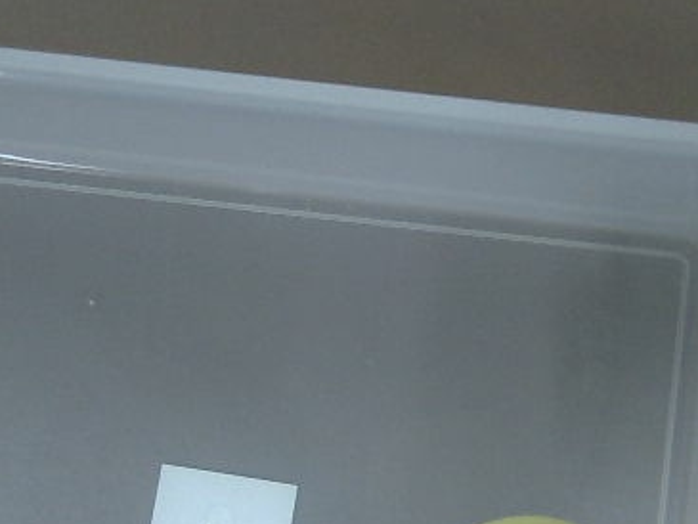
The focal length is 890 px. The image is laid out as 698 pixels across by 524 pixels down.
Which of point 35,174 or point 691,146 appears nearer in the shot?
point 691,146

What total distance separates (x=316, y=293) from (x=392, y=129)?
9.4 centimetres

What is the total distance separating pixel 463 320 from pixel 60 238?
0.447 ft

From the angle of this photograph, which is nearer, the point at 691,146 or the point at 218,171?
the point at 691,146

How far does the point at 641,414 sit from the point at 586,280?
47 mm

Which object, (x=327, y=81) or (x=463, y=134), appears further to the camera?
(x=327, y=81)

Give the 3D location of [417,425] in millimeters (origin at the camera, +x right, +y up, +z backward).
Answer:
(23, -54, -290)

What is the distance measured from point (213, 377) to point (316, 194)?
0.069 metres

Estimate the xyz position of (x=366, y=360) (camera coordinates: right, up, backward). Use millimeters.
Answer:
(6, -32, -292)

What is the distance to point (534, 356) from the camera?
29.2cm

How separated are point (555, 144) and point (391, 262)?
0.096 metres

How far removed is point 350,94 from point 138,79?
48 millimetres

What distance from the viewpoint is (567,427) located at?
290mm

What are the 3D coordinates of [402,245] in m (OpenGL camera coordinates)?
(0.018, 0.005, -0.295)

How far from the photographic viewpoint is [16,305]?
294 mm

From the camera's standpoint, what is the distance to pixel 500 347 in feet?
0.958

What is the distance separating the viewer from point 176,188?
0.974 feet

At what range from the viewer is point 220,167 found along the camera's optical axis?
29.3cm

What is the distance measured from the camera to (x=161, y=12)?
304mm

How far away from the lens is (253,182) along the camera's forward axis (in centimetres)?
29.7

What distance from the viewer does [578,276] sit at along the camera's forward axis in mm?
294
